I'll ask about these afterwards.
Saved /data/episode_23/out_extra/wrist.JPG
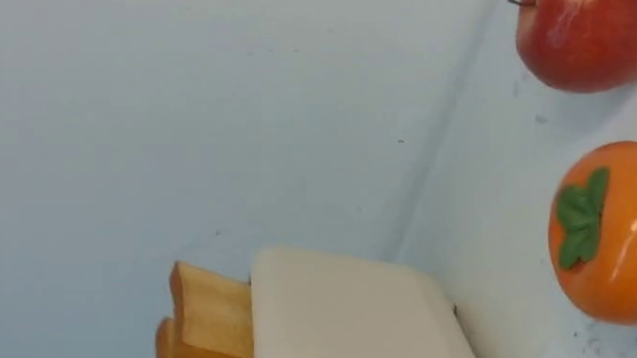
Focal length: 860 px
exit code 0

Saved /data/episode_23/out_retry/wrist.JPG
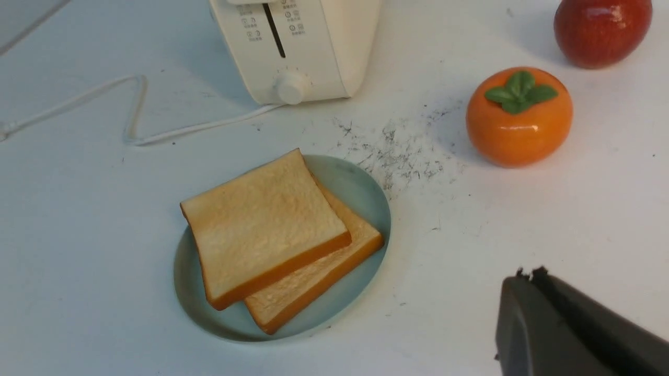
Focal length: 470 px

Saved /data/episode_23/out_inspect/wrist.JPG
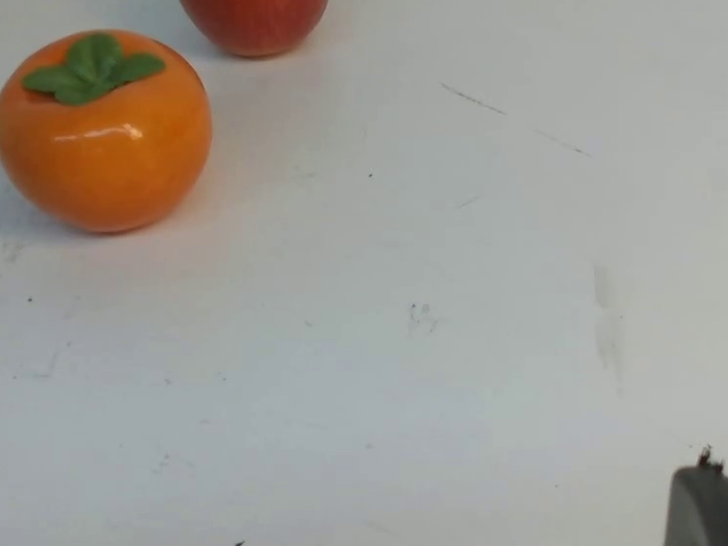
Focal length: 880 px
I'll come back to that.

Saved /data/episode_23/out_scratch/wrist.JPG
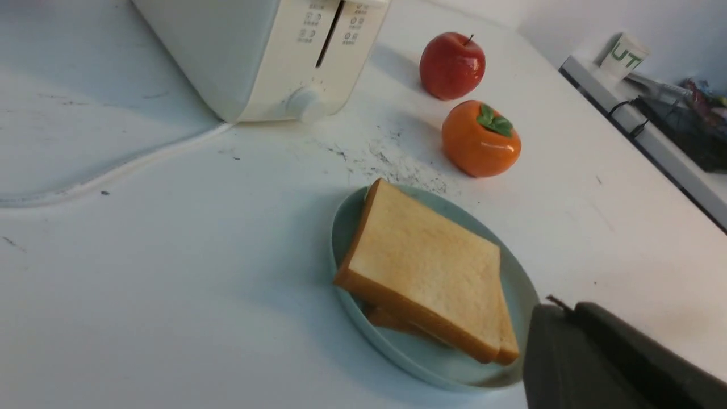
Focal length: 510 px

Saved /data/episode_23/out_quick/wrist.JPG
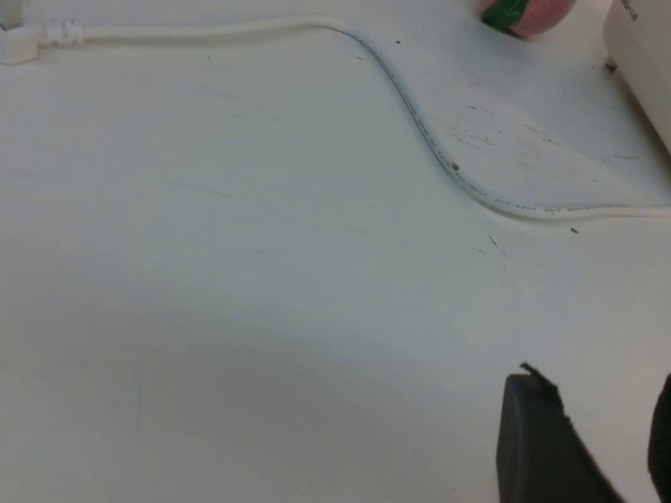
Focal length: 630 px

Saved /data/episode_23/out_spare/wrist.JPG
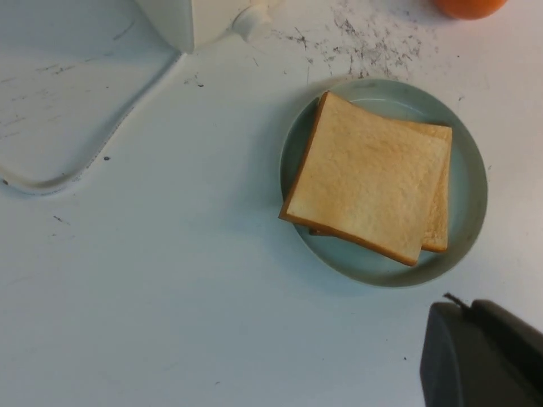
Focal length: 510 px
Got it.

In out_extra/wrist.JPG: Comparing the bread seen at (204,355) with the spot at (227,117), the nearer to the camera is the bread seen at (204,355).
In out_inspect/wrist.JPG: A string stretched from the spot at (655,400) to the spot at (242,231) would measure 175 mm.
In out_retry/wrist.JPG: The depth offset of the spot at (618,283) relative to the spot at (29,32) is -504 mm.
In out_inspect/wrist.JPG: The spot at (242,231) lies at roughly 363 mm from the camera.
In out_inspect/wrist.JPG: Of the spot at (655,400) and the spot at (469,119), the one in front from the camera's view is the spot at (655,400).
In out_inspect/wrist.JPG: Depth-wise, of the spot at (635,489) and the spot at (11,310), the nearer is the spot at (635,489).
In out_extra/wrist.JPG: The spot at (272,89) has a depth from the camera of 790 mm.
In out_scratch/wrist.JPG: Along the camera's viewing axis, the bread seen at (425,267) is 348 mm out.
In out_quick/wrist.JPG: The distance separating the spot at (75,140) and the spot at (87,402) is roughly 109 mm.
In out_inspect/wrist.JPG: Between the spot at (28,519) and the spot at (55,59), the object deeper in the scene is the spot at (55,59).
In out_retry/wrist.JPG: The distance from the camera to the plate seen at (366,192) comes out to 416 mm.
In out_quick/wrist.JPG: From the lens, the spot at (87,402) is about 182 mm away.
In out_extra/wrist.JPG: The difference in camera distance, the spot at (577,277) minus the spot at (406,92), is -420 mm.
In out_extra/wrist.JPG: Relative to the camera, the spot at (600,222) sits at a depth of 365 mm.
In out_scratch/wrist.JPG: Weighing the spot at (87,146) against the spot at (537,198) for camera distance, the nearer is the spot at (87,146).
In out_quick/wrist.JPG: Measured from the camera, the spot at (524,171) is 355 mm away.
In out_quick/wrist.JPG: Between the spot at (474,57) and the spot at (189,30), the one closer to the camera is the spot at (189,30).
